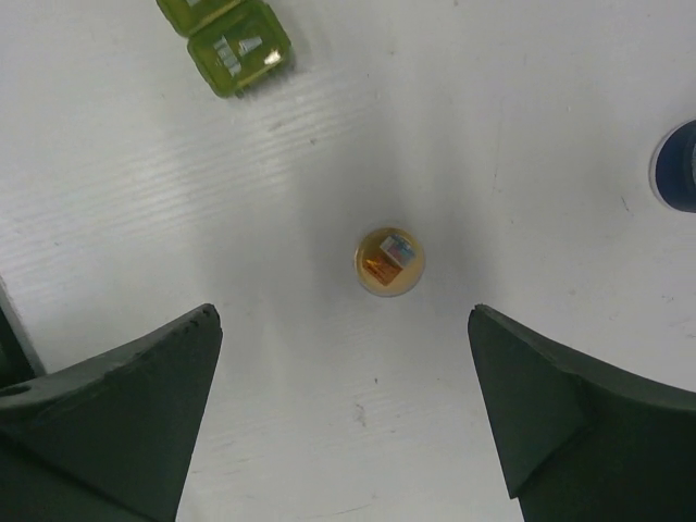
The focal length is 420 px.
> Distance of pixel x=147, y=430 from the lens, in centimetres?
10 cm.
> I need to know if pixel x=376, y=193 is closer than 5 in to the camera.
No.
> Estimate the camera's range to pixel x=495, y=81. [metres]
0.22 m.
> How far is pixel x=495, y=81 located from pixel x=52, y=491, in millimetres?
235 mm.
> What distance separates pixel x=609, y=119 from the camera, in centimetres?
23 cm.
